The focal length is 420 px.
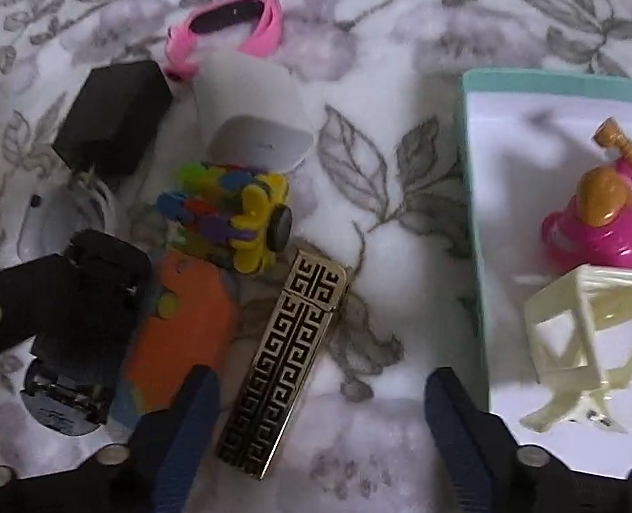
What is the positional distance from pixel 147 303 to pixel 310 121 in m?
0.093

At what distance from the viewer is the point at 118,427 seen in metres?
0.151

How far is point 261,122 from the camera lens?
142 mm

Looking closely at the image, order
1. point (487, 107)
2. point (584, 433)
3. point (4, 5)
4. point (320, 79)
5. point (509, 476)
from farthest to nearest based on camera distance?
point (4, 5) → point (320, 79) → point (487, 107) → point (584, 433) → point (509, 476)

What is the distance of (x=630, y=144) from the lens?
0.124 m

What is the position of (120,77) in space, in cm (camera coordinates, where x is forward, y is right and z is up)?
(16.7, -9.0, 8.2)

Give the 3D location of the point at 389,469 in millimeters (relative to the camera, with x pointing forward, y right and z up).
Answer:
(134, 26, -75)

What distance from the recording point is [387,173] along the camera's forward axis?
16.6 cm

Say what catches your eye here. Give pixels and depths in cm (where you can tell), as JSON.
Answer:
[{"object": "teal-rimmed tray", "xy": [478, 190]}, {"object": "pink wristband", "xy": [229, 33], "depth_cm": 20.3}, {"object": "pink doll", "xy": [613, 218], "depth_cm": 10.8}, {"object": "black-and-gold patterned flat case", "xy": [290, 361], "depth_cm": 13.6}, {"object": "multicoloured plastic toy", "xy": [229, 218], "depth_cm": 13.4}]

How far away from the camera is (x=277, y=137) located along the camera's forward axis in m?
0.151

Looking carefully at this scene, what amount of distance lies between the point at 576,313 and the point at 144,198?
0.571 feet

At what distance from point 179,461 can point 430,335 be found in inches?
3.80

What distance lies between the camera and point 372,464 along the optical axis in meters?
0.135

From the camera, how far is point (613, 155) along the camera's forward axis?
15.1cm

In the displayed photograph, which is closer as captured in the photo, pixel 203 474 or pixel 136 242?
pixel 203 474

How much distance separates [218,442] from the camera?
13.1cm

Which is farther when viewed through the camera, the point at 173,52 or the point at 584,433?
the point at 173,52

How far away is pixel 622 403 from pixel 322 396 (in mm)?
118
